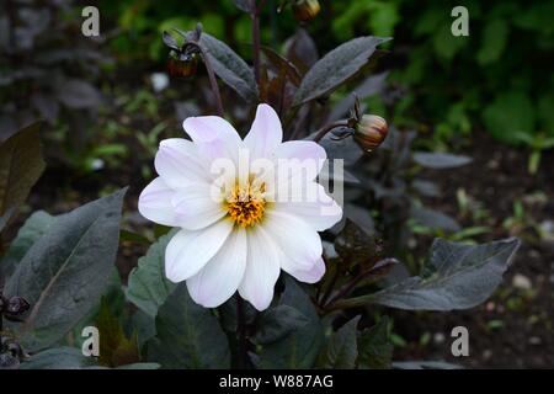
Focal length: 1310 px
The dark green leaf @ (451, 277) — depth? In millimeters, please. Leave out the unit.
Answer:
701
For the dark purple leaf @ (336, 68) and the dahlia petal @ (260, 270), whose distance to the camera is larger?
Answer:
dark purple leaf
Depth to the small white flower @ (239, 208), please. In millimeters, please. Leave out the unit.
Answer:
628
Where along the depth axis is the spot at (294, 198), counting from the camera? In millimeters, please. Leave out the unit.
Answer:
623
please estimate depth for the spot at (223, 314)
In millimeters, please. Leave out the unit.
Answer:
680
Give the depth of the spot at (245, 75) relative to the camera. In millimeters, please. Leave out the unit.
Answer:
711
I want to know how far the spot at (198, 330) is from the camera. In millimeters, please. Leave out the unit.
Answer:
659
